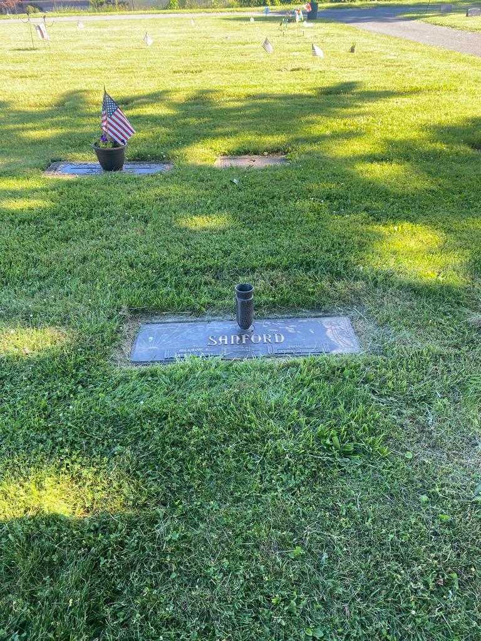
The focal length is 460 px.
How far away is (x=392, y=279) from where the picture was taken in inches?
152

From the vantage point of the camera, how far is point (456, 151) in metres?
6.34

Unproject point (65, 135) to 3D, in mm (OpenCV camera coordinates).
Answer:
(-2914, -3081, 7688)

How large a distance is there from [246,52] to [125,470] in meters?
15.9

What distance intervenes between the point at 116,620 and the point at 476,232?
4.32 meters

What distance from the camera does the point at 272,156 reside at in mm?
6668

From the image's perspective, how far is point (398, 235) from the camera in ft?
14.7

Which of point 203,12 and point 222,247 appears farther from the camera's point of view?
point 203,12

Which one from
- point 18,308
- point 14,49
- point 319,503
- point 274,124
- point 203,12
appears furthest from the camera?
point 203,12

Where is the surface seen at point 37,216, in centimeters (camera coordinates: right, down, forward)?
(-223, -114, 507)

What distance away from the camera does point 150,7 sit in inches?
1400

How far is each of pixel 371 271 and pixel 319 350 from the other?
3.63 feet

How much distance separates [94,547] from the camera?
2133 millimetres

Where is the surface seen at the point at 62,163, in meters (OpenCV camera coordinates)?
(-2.58, -2.27, 6.68)

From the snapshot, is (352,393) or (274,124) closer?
(352,393)

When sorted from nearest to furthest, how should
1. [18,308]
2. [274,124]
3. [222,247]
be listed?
[18,308], [222,247], [274,124]

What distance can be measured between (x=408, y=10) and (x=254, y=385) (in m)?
28.8

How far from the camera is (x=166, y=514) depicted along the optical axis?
7.45 feet

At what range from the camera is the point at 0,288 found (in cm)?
390

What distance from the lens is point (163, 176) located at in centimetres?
597

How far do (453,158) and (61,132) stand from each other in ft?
20.4

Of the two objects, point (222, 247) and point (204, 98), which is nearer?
point (222, 247)

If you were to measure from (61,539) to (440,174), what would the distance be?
5576 mm
